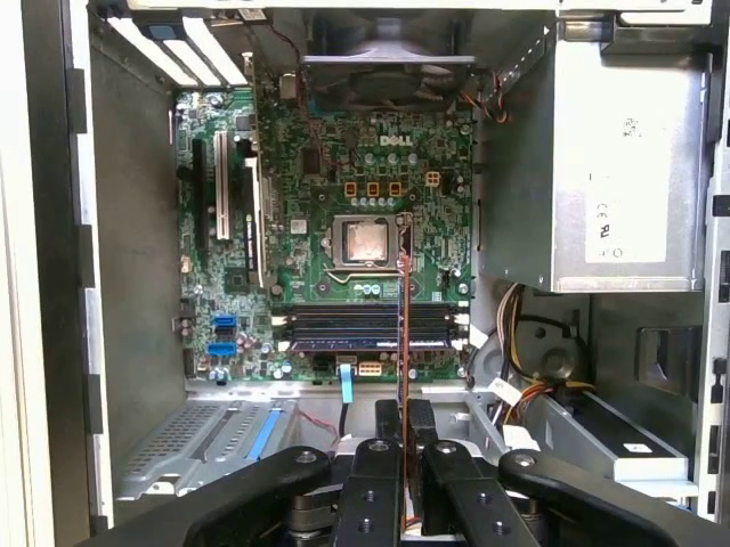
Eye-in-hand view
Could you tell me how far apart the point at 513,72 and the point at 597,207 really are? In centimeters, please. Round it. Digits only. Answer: 11
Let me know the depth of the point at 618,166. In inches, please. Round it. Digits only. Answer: 9
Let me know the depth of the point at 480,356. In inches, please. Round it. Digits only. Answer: 16
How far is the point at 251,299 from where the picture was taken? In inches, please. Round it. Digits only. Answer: 15
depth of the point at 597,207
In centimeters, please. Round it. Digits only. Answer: 23
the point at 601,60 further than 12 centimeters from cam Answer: yes
